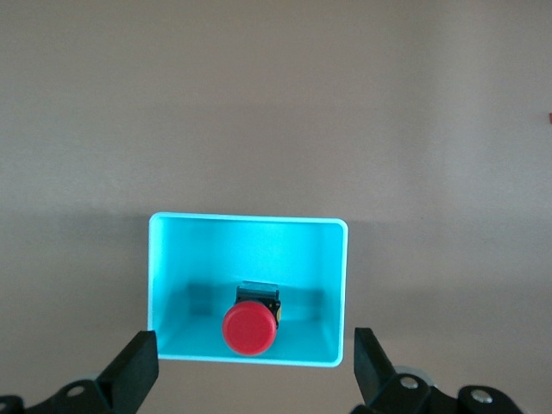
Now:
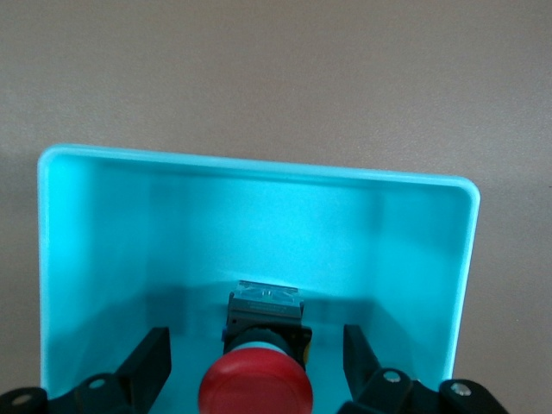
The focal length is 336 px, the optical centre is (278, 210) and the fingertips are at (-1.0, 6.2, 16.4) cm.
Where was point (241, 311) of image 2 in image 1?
[243, 293]
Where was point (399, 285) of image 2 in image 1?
[329, 278]
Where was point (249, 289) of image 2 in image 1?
[248, 284]
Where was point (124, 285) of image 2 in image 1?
[179, 283]
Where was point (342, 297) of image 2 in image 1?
[303, 289]
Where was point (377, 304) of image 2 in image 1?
[324, 292]
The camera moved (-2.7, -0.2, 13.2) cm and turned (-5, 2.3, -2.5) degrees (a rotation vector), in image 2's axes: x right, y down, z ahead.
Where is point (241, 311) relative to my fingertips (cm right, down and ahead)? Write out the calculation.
Match in image 1: (243, 293)
Lens distortion: small
Without the rotation = (243, 293) rotated by (5, -2.3, 2.5) degrees = (227, 261)
Parallax in y = 261 - 311 = -50 px
Pixels from centre = 261 - 210 = 51 px
Depth = (focal length × move down - pixels from centre × move ahead) / parallax = (336 × (-0.2) - 51 × 13.2) / (-50) = (-67.2 - 673.2) / (-50) = -740.4 / (-50) = 14.8 cm
Right of the camera = (x - centre x) × depth / focal length = (241 - 278) × 14.8 / 336 = -1.6 cm
Down from the camera = (y - centre y) × depth / focal length = (311 - 210) × 14.8 / 336 = 4.4 cm
From the fingertips = (right, down, depth) - fingertips = (-1.6, 4.4, 14.8) - (-1.0, 6.2, 16.4) = (-0.6, -1.8, -1.6) cm
Would the fingertips close on that exact spot? no
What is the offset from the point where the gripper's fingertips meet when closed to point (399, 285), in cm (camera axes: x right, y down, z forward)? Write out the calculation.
Match in image 1: (329, 278)
Lens distortion: small
Without the rotation = (329, 278) rotated by (5, -2.3, 2.5) degrees = (312, 249)
Parallax in x = 312 - 399 = -87 px
Pixels from centre = 312 - 278 = 34 px
Depth = (focal length × move right - pixels from centre × move ahead) / parallax = (336 × (-2.7) - 34 × 13.2) / (-87) = (-907.2 - 448.8) / (-87) = -1356 / (-87) = 15.6 cm
Right of the camera = (x - centre x) × depth / focal length = (399 - 278) × 15.6 / 336 = 5.6 cm
Down from the camera = (y - centre y) × depth / focal length = (285 - 210) × 15.6 / 336 = 3.5 cm
From the fingertips = (right, down, depth) - fingertips = (5.6, 3.5, 15.6) - (-1.0, 6.2, 16.4) = (6.6, -2.7, -0.8) cm
Would the fingertips close on that exact spot? no
